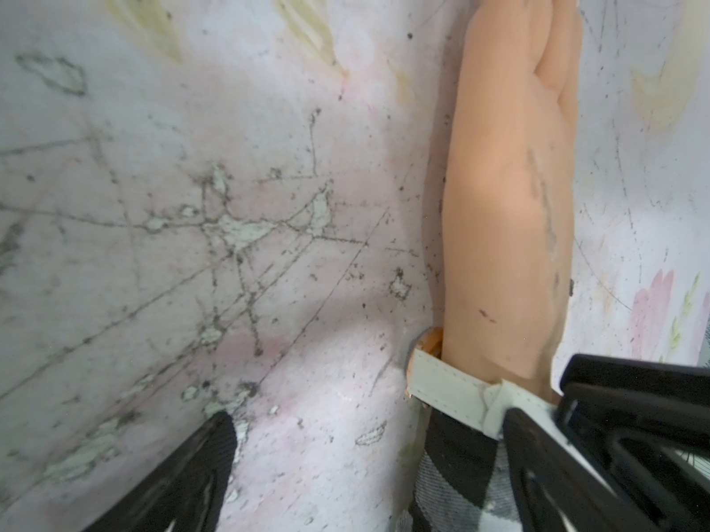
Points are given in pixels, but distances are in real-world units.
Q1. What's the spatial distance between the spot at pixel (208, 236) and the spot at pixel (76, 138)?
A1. about 3.4 centimeters

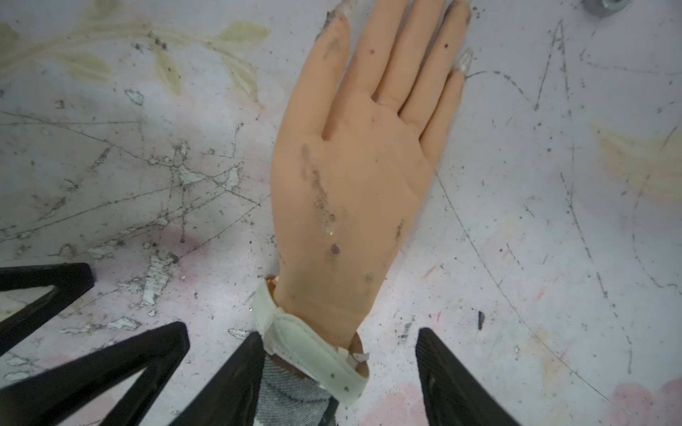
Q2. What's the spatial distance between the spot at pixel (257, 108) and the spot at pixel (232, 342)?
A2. about 13.9 centimeters

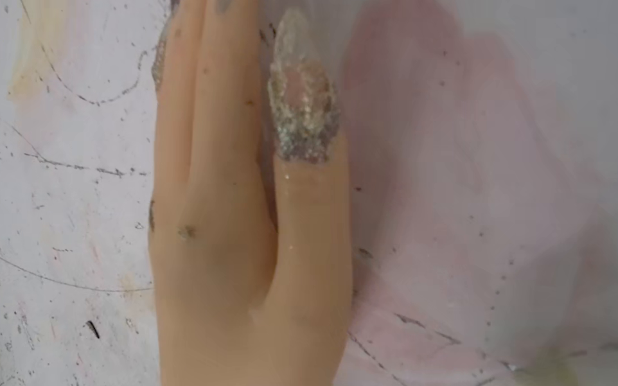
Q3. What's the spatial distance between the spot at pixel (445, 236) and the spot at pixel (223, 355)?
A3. about 6.8 centimeters

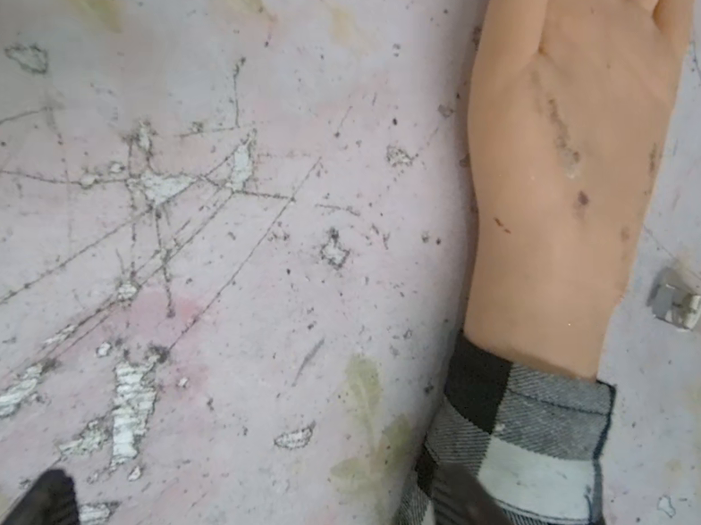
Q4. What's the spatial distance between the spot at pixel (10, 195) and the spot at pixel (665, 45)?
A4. about 22.9 centimeters

